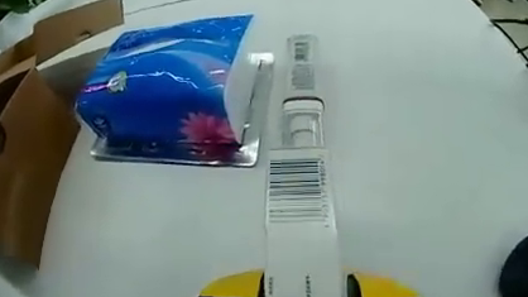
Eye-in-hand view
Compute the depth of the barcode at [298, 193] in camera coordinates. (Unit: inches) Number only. 3.9
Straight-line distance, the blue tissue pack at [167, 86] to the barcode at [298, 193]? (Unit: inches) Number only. 4.4
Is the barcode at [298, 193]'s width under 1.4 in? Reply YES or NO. YES
